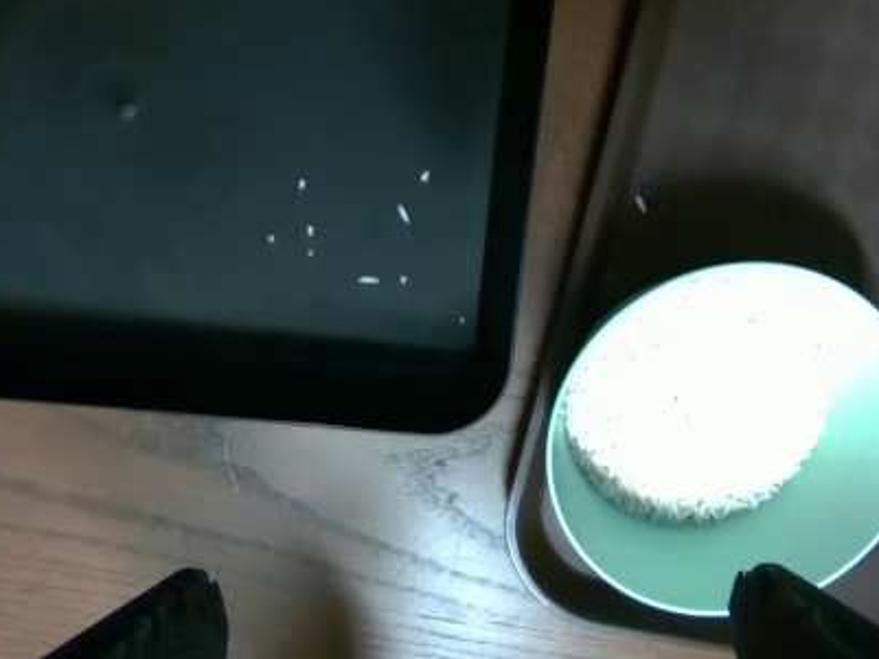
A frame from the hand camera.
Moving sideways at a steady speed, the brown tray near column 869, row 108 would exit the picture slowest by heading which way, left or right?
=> left
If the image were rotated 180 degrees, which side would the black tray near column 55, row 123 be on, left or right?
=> right
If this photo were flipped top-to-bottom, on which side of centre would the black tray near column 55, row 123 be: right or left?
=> left
